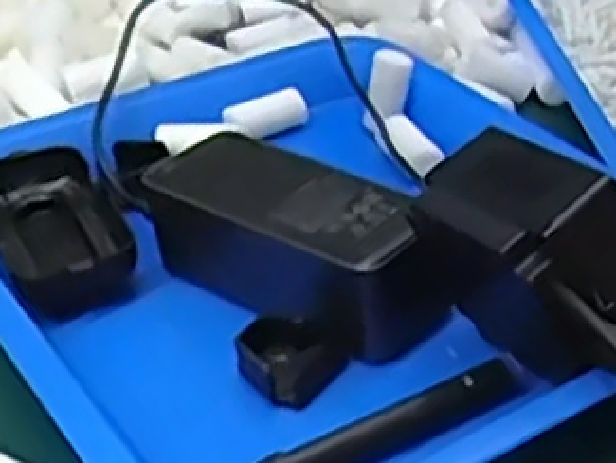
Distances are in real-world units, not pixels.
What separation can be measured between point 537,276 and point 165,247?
203 mm

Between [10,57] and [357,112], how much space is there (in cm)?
20.5

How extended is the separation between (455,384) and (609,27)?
0.341 m

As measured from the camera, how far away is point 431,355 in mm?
470

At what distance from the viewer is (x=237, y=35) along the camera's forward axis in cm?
71.2

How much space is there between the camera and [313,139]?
645 millimetres

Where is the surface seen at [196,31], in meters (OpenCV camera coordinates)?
(-0.064, -0.119, 0.739)

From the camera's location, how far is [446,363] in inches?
18.33

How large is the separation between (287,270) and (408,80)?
0.156 m

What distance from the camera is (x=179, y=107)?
2.108 feet

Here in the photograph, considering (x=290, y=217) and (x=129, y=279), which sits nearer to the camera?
(x=290, y=217)

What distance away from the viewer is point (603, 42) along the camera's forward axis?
0.680 m

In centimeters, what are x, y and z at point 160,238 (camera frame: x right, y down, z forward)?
(-6.3, 0.4, 53.9)

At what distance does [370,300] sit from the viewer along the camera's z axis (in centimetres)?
45.4

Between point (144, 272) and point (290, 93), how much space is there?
0.156 m

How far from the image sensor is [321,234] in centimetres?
46.7

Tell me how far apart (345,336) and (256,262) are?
0.216 feet

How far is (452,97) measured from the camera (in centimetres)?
60.8

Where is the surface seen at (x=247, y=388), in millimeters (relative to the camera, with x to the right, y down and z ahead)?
(-23, 61, 468)
